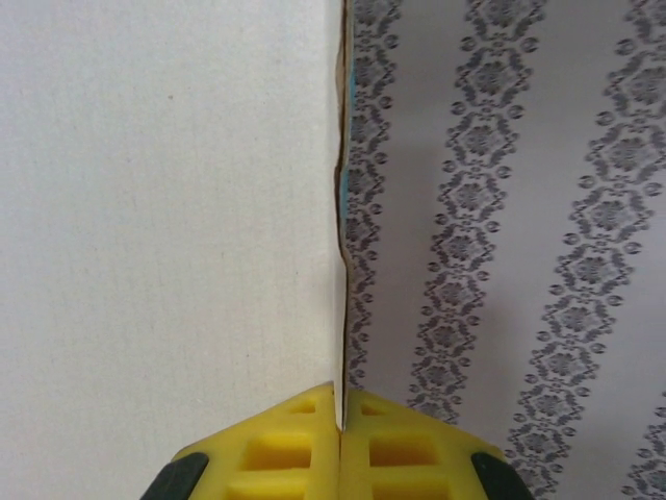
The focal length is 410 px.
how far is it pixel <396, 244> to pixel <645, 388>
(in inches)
Around 12.4 inches.
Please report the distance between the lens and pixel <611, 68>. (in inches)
Somewhere near 14.4 inches.
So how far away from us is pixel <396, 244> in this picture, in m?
It's 0.493 meters away.
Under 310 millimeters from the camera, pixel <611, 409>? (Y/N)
N
